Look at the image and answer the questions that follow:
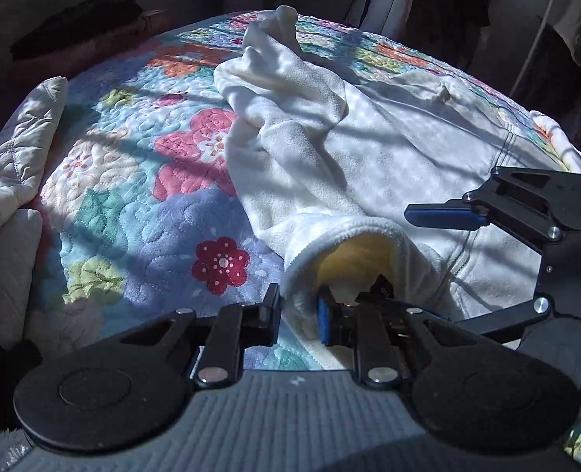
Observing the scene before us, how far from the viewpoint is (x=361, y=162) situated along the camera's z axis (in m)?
0.308

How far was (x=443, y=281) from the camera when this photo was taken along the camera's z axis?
22.0cm

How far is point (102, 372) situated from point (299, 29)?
2.860 ft

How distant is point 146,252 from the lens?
0.222m

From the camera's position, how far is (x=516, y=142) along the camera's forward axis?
0.425 m

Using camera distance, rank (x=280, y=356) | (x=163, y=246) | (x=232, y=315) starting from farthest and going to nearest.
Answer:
(x=163, y=246) > (x=280, y=356) > (x=232, y=315)

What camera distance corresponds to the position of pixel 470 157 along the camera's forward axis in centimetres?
34.9

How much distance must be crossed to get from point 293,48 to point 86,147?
34.4 centimetres

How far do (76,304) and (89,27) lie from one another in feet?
1.932

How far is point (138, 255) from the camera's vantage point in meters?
0.219

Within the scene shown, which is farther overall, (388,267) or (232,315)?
(388,267)

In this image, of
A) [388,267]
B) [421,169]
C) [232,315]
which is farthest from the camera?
[421,169]

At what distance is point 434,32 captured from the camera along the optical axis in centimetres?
87.8

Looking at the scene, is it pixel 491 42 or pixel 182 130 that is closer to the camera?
pixel 182 130

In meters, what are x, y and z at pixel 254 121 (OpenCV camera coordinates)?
(-0.038, -0.121, 0.286)

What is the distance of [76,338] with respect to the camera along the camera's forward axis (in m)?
0.165

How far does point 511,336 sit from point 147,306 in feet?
0.749

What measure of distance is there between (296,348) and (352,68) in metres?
0.566

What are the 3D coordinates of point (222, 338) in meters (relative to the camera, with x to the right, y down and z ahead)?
(-0.019, 0.029, 0.077)

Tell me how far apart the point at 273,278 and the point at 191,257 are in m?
0.069

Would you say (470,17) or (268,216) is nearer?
(268,216)

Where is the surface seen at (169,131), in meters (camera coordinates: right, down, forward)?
(-0.149, -0.126, 0.315)

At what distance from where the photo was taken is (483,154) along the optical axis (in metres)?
0.362
